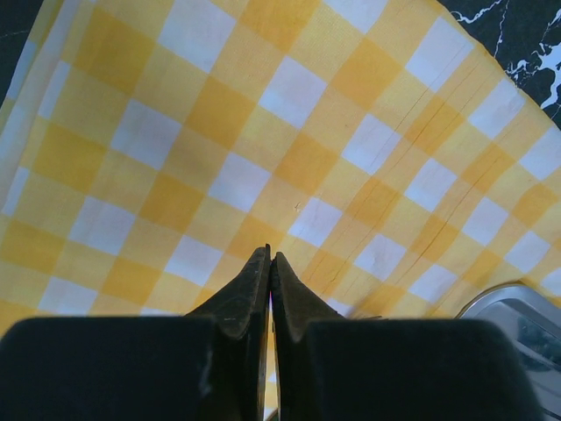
[request] is the point at [479, 85] behind the point at [123, 95] depth-wise
[reply] yes
[request] From the camera, how far is the point at [248, 310], in cm? Number only.
[reply] 8.3
[request] Would you say the point at [404, 56] lies more than 30 centimetres from where the camera is?
[reply] no
[request] Distance, the point at [351, 117] to the point at [479, 85], in cm? Number only.
[reply] 7.0
[request] Please tell me the depth of the point at [351, 117] as seen from the camera. Answer in cm. Number only.
[reply] 17.6
[request] What's the depth to the point at [364, 167], in cm? Number only.
[reply] 18.9
[request] What's the depth to the point at [118, 274], in cm? Number only.
[reply] 18.9
